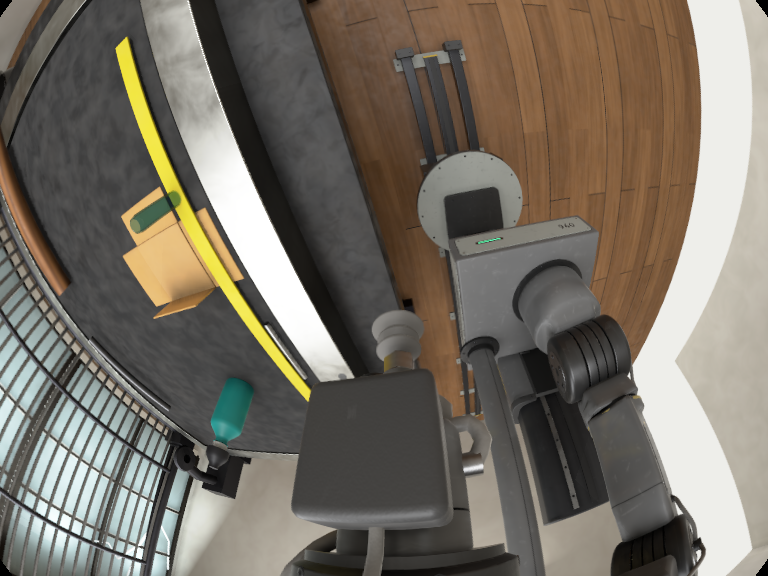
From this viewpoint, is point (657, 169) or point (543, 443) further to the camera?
point (657, 169)

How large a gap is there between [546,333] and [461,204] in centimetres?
71.5

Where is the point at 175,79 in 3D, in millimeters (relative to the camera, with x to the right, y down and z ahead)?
(-272, -272, 226)

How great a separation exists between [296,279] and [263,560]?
3268 mm

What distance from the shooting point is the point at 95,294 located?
44.4 cm

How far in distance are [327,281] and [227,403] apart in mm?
361

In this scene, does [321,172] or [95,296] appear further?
[95,296]

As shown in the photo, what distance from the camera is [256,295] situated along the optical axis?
0.437m

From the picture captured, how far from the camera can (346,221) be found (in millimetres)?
447

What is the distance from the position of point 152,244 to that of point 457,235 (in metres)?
1.013

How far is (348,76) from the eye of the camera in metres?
0.937

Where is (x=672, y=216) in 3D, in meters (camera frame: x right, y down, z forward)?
(2.021, -0.501, 1.197)

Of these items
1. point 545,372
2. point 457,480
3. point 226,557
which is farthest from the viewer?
point 226,557

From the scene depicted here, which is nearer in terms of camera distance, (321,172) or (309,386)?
(321,172)

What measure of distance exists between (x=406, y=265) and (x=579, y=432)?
1.187 meters

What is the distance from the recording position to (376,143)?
1120 mm

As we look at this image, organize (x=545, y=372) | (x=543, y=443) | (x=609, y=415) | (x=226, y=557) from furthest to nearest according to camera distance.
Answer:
(x=226, y=557)
(x=545, y=372)
(x=543, y=443)
(x=609, y=415)

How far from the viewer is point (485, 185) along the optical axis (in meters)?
0.981

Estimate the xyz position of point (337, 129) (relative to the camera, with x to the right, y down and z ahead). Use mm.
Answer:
(-66, -226, 358)

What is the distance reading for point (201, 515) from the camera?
215.9cm

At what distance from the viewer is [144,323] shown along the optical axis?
493 mm

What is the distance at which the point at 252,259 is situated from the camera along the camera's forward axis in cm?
39.6

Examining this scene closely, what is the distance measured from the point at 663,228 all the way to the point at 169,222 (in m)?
2.489
